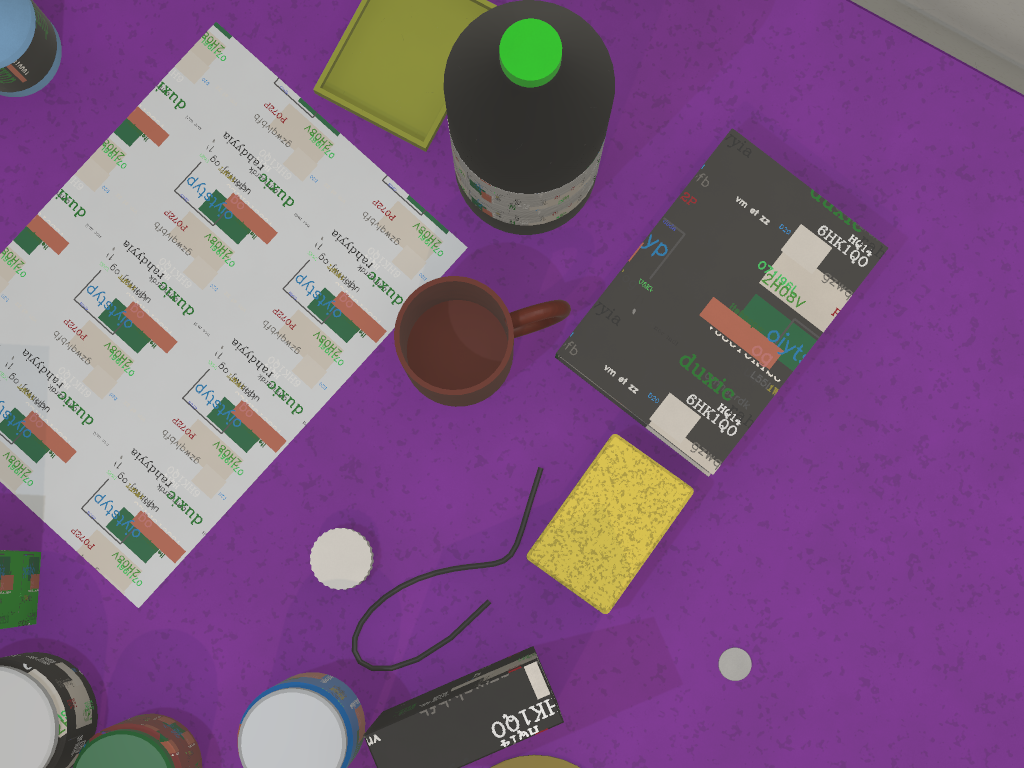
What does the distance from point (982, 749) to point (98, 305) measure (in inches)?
23.66

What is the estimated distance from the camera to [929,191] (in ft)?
4.503

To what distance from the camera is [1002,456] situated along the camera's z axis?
53.54 inches

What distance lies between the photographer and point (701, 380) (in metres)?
1.332

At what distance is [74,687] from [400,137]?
15.12 inches

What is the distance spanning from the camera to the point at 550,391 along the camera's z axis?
1.363 m

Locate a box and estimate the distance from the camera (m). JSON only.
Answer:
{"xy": [467, 717], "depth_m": 1.167}

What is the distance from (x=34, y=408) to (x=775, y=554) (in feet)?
1.509

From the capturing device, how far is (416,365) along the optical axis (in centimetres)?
136.0

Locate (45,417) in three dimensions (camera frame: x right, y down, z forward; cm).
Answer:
(-28.5, 2.0, 136.1)

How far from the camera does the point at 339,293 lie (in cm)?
136.7

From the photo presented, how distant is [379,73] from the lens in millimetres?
1375

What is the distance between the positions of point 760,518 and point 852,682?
0.113m

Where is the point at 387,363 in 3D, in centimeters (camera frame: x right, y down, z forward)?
(-7.6, -1.3, 136.4)

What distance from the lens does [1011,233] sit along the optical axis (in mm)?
1371
